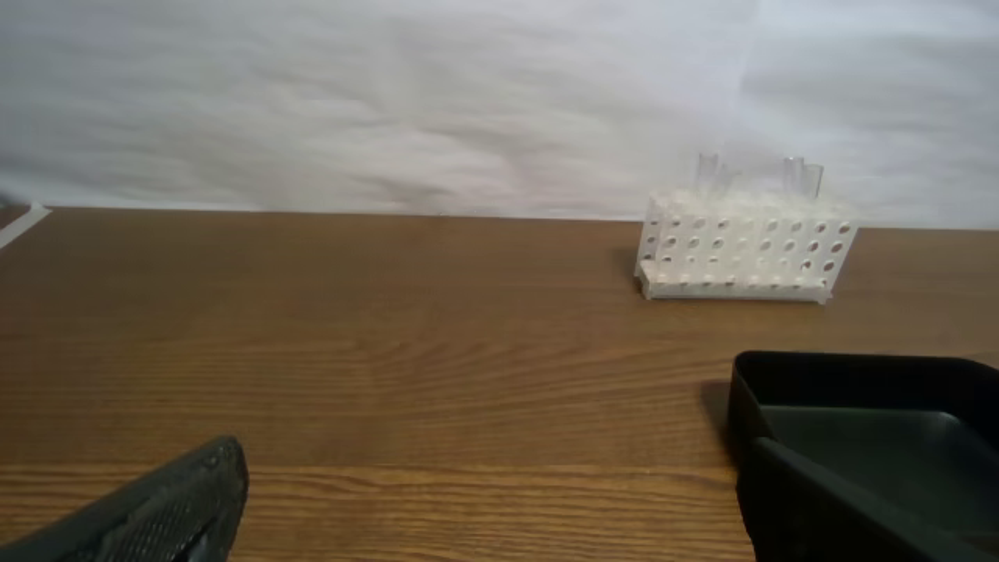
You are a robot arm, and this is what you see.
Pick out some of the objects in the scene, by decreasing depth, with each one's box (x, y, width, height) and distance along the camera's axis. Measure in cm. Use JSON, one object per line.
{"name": "white test tube rack", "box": [635, 156, 222, 147], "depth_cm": 45.3}
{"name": "black plastic bin", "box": [727, 351, 272, 211], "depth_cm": 31.9}

